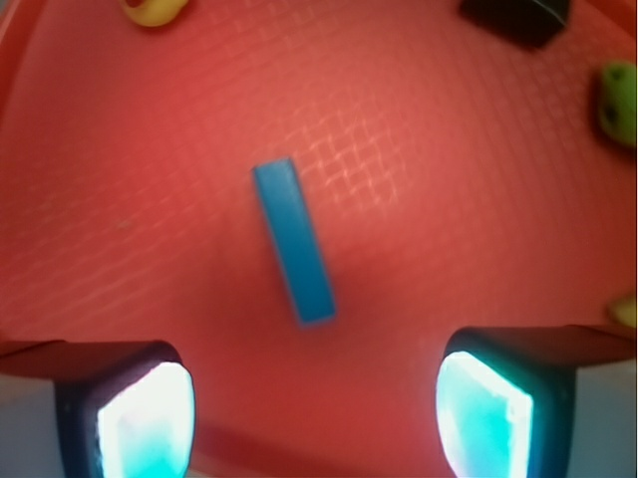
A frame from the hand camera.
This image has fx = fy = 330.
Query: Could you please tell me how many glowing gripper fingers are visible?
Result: Two fingers
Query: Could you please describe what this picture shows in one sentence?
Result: A long blue block lies on a textured red surface between the glowing fingers of a gripper, with black, green and yellow objects near the edges.
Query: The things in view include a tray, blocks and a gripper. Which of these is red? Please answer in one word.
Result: Tray
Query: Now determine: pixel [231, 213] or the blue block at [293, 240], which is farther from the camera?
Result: Pixel [231, 213].
